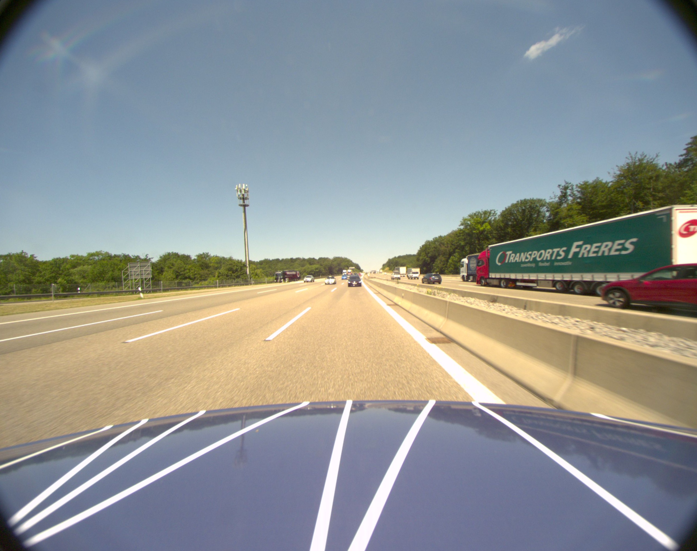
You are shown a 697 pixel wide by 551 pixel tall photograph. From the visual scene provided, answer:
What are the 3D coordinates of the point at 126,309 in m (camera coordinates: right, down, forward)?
(-12.57, 1.78, 13.79)

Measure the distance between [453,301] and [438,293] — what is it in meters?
1.48

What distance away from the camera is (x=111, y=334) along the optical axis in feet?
25.4

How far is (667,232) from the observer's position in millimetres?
10222

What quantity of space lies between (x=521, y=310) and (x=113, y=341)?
1086cm

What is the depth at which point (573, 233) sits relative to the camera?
48.0 feet

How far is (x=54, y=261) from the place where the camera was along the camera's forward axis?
6802 centimetres

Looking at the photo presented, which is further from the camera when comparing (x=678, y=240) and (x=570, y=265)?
(x=570, y=265)

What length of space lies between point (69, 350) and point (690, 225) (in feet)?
68.1

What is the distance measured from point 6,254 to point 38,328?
10620cm

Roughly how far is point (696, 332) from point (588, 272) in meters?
9.01

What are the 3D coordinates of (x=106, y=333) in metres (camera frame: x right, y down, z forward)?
(-7.65, 1.74, 7.70)

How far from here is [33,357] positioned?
5.48m

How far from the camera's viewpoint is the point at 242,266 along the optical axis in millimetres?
63461

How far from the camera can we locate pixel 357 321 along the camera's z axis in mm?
8770

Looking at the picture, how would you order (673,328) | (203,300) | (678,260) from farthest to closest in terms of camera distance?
(203,300)
(678,260)
(673,328)

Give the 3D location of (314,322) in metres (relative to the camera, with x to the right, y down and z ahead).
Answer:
(-1.26, 1.58, 8.83)

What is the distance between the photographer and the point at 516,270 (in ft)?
64.8

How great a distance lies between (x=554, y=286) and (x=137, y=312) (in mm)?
24619

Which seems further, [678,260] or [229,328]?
[678,260]

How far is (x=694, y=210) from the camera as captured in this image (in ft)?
30.8

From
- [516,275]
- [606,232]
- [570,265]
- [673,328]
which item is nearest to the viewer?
[673,328]

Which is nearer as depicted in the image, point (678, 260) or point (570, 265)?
point (678, 260)
